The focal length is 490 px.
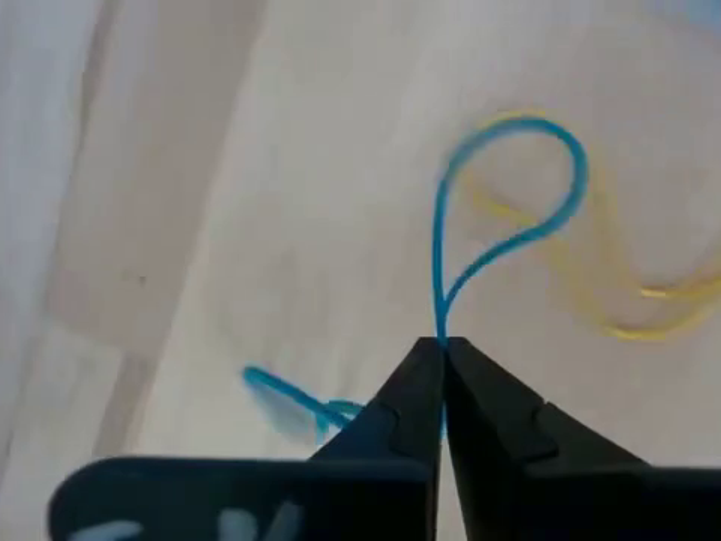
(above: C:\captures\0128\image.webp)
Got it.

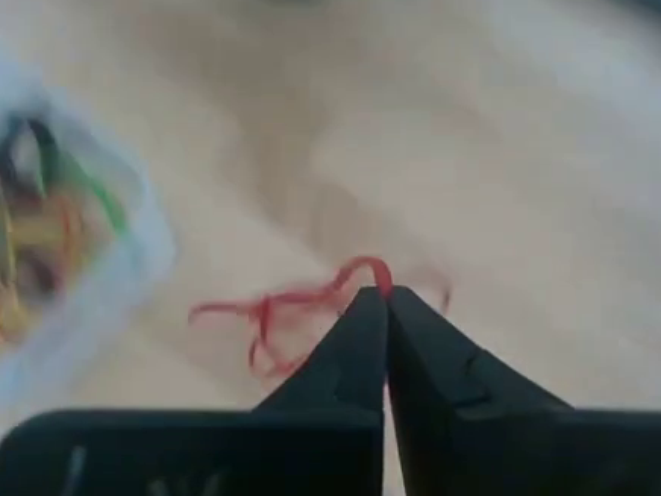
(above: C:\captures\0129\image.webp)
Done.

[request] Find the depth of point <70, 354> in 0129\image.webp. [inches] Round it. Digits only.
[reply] 11
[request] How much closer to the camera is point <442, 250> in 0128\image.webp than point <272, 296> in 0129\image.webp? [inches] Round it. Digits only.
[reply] 5
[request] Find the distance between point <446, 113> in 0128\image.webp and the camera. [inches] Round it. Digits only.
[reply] 6
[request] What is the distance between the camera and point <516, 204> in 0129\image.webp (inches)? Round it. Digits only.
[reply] 12
